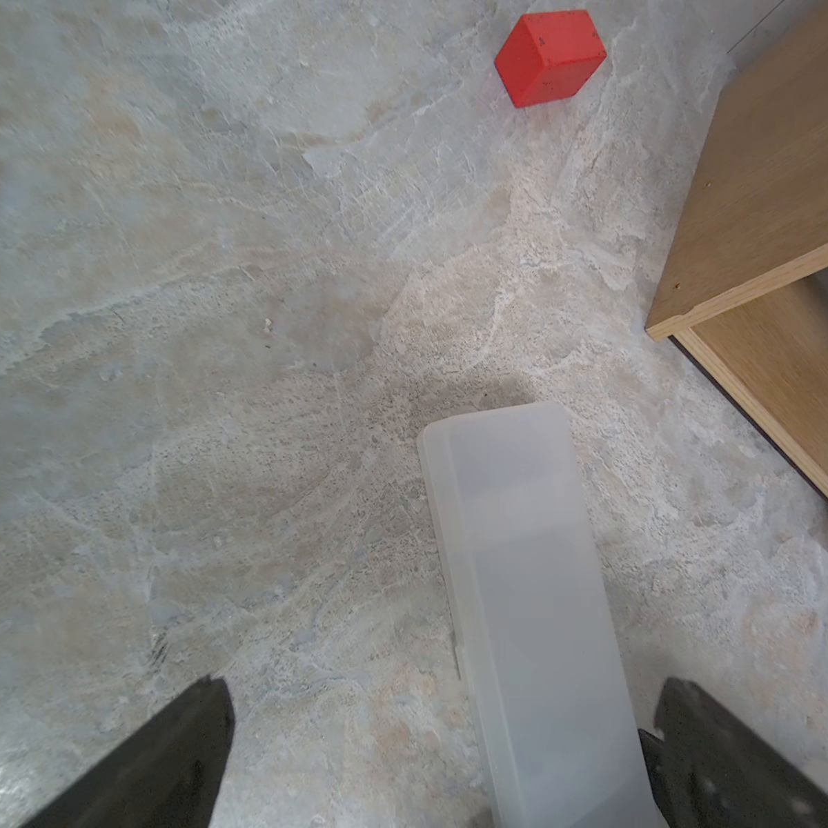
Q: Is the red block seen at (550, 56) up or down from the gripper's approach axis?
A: up
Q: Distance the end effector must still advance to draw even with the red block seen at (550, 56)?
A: roughly 24 cm
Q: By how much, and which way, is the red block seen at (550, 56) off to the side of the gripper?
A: right by 5 cm
